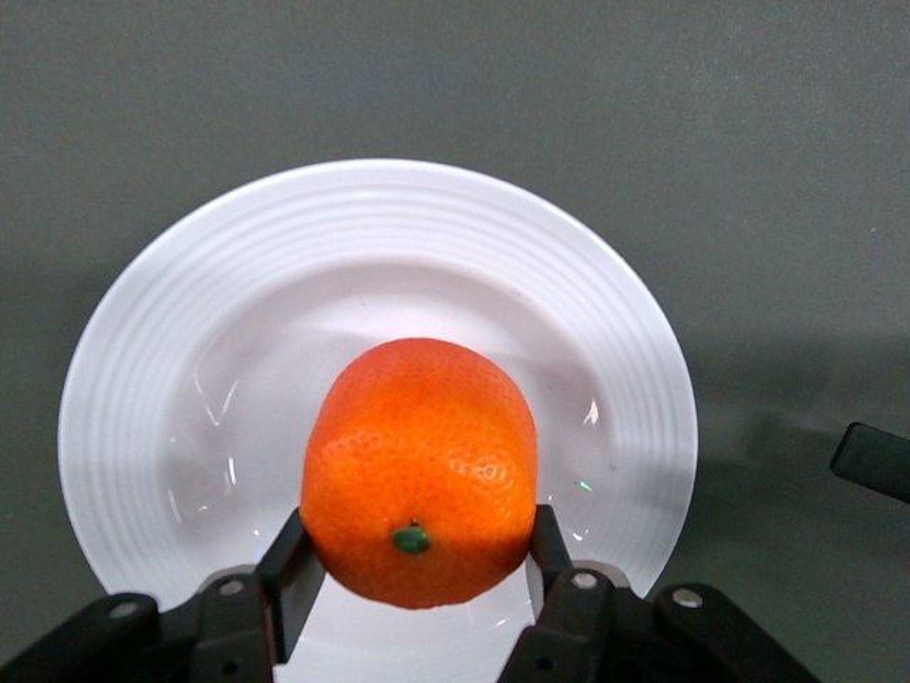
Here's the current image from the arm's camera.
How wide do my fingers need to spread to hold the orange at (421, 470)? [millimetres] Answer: about 59 mm
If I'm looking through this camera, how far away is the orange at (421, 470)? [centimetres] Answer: about 12.9 cm
